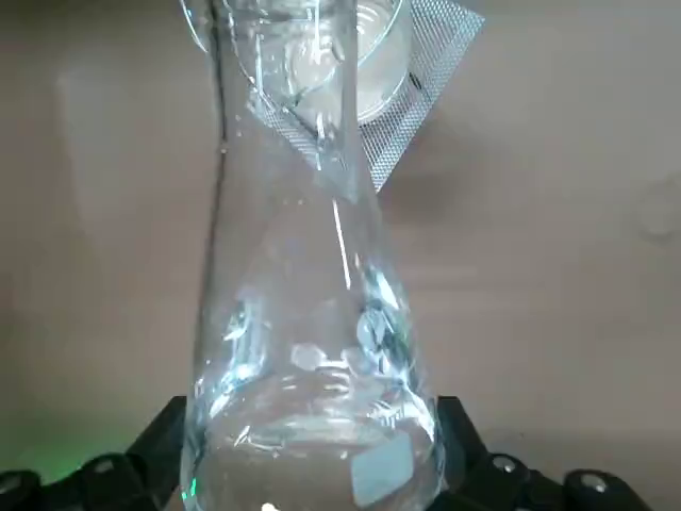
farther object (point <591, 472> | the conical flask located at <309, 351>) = The conical flask located at <309, 351>.
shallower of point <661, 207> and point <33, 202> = Point <661, 207>.
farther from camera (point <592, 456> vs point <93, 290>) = Point <93, 290>.
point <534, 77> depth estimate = 36 cm.
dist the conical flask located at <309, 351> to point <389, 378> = 5 cm.
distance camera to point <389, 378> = 19 cm.
